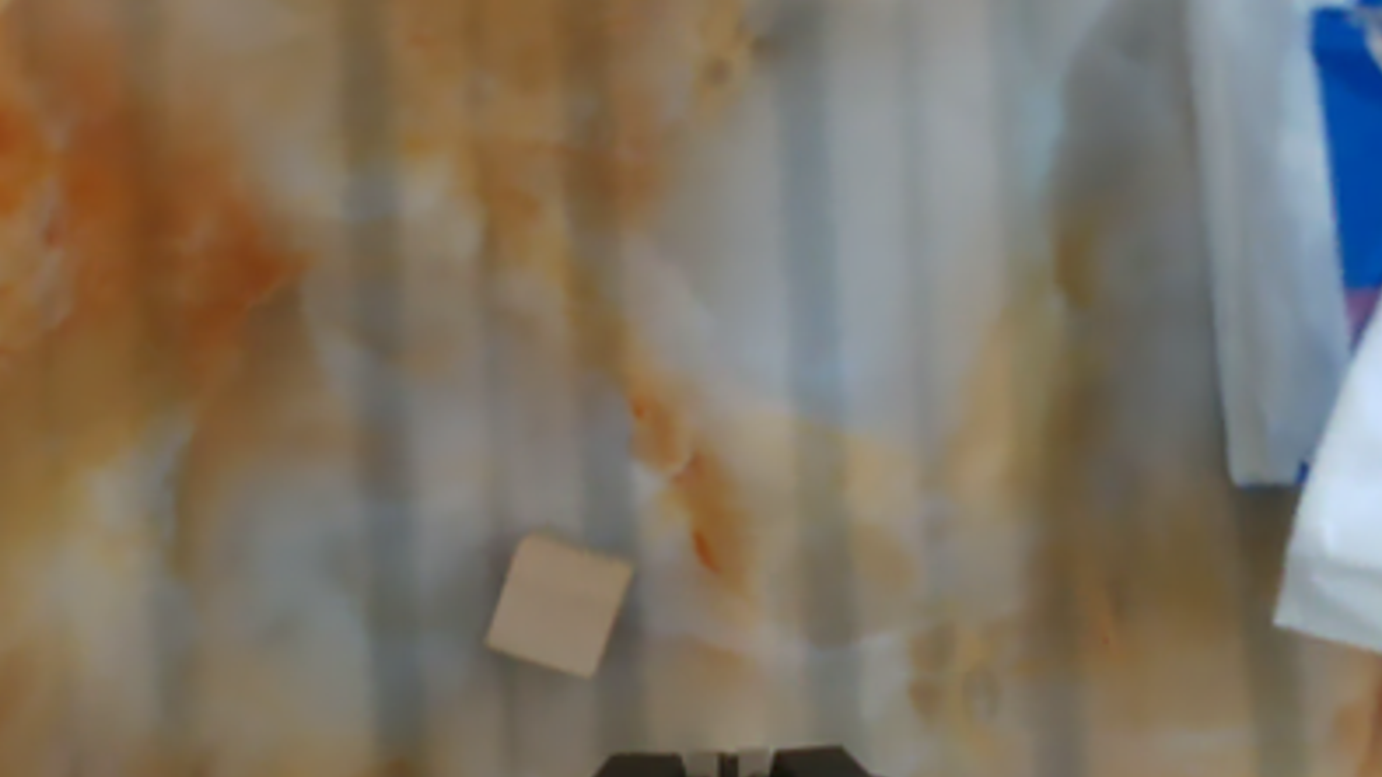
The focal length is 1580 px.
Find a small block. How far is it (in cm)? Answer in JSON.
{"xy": [554, 614], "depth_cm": 27.1}
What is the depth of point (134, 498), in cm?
28.9
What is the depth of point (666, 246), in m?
0.291
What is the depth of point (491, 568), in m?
0.290
